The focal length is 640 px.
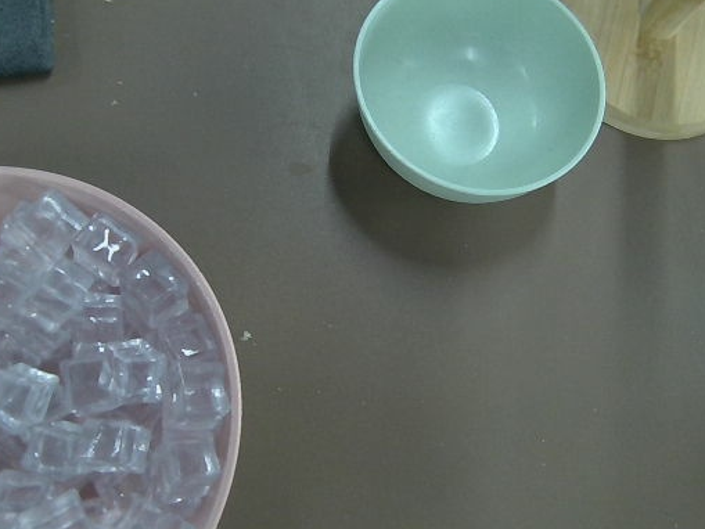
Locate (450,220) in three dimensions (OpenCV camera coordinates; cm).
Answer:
(5.7, -2.5, 37.3)

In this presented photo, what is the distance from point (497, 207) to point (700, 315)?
0.133 metres

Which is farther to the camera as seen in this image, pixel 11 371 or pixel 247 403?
pixel 247 403

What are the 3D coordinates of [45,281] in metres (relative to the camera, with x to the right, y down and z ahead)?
(-0.130, 0.007, 0.272)

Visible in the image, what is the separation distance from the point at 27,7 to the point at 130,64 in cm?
6.4

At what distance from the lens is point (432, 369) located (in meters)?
0.349

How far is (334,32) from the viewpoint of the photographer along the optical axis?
398 millimetres

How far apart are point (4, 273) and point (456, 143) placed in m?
0.244

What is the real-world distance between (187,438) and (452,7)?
10.63 inches

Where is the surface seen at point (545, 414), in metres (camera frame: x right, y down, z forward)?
(0.105, 0.082, 0.348)

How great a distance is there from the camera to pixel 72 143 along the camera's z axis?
0.365 metres

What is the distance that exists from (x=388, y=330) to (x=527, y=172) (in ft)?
0.374

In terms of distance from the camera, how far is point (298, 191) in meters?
0.369

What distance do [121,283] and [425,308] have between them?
0.164 m

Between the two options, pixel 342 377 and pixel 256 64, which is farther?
pixel 256 64

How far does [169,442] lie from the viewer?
260 millimetres

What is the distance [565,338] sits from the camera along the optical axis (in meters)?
0.361

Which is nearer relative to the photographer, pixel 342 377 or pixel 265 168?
pixel 342 377

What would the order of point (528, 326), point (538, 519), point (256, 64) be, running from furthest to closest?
point (256, 64) > point (528, 326) > point (538, 519)

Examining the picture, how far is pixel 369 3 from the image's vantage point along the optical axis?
15.95 inches

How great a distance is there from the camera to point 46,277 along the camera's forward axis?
272 mm

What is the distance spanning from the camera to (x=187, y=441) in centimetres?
25.4

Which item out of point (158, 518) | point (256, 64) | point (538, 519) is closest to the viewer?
point (158, 518)
